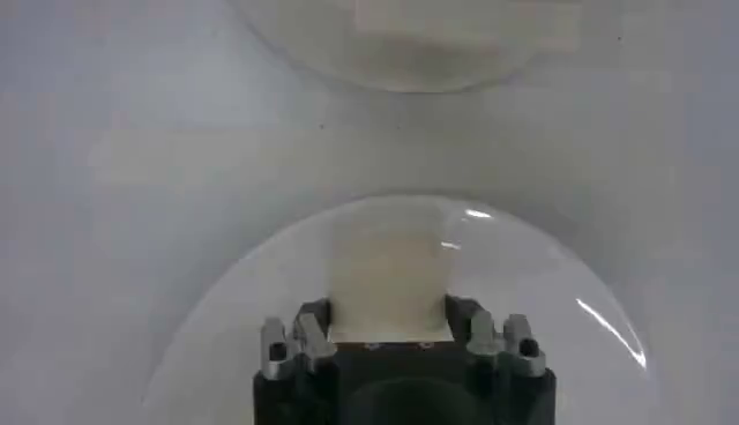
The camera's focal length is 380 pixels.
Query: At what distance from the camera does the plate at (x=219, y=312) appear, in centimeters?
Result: 21.6 cm
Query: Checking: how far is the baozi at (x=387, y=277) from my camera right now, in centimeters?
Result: 21.9 cm
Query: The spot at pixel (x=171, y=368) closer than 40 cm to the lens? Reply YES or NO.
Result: YES
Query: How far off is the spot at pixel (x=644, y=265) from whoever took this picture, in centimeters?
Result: 25.9 cm
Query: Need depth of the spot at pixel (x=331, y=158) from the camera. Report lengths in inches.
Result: 10.0 in
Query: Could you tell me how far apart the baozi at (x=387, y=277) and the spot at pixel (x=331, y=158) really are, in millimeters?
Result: 90 mm
